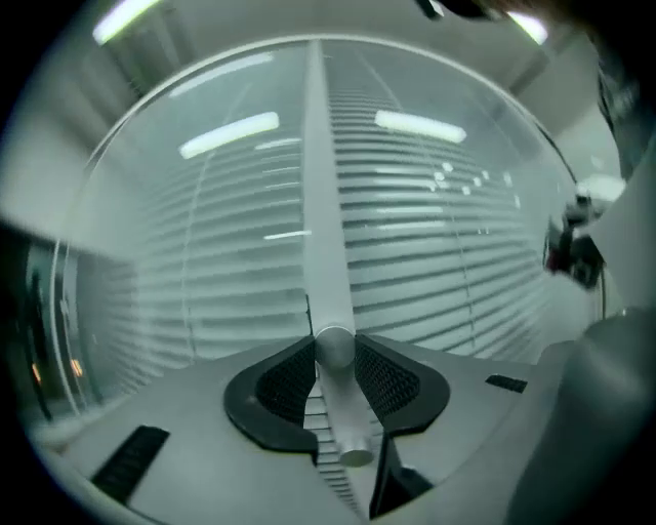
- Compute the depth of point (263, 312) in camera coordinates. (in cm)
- The camera is 15.5 cm from point (263, 312).
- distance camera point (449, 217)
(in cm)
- Maybe 19.5 cm.
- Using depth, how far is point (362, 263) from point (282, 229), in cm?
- Close to 10.2 cm.
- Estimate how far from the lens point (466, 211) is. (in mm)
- The camera is 200 mm from point (466, 211).
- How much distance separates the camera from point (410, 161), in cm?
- Depth: 21.5 cm.
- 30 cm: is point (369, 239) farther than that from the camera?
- No.
